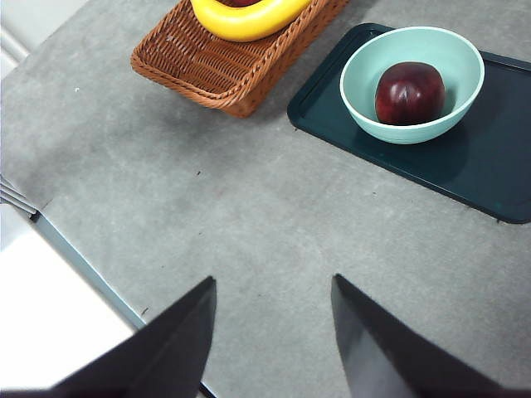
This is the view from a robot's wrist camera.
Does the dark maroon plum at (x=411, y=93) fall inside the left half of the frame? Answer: no
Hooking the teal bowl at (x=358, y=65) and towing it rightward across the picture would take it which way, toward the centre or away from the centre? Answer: away from the centre
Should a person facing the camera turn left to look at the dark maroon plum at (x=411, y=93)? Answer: yes
